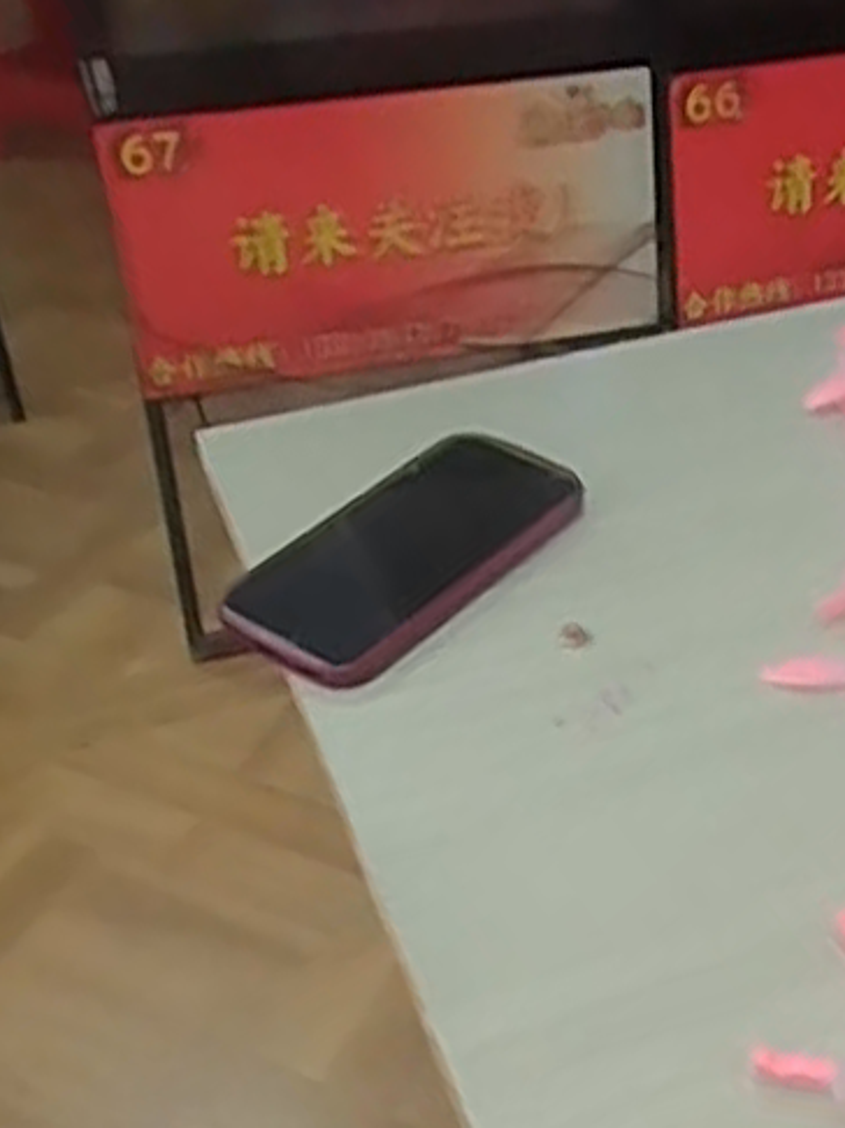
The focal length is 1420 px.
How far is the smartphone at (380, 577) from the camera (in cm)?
60.7
